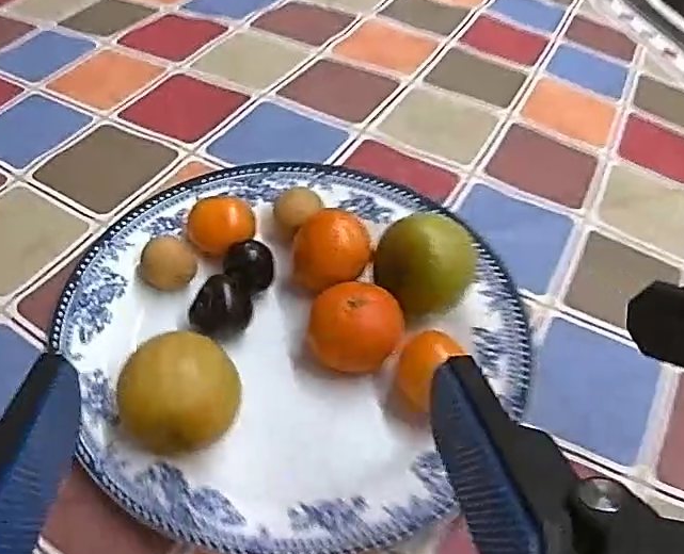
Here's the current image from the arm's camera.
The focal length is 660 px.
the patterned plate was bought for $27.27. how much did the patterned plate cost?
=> $27.27
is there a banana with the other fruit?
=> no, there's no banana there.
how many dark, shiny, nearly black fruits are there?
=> two of them
What depth would a depth sensor at the camera report for the blue-and-white plate at column 264, row 509?
=> 24.0 cm
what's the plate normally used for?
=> it's used for serving or holding food.
The green apple at column 424, row 264 vs the spot at column 178, row 392, which is nearer the lens?
=> the spot at column 178, row 392
Identify the one closer to the camera: the checkered tablecloth at column 370, row 72 or the spot at pixel column 69, row 304.
=> the spot at pixel column 69, row 304
